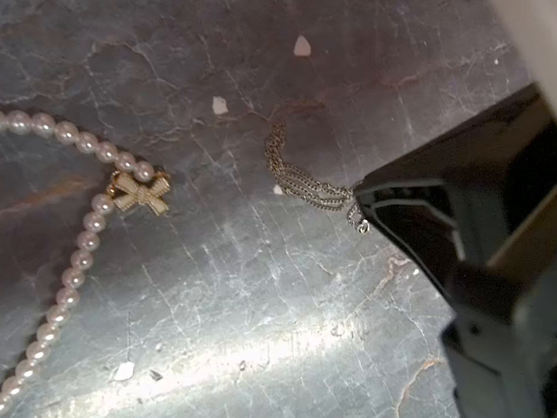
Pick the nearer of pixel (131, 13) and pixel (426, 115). Pixel (131, 13), it seems.
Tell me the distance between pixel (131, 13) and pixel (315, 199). My estimate is 10.6 cm.
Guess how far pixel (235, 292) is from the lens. Approximately 18.7 cm.
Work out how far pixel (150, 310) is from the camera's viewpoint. Pixel (150, 310) sits about 17.4 cm away.
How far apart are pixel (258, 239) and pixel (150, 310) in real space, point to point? 5.6 cm
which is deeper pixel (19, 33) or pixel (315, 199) Pixel (315, 199) lies farther out.
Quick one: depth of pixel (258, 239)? About 19.0 cm.
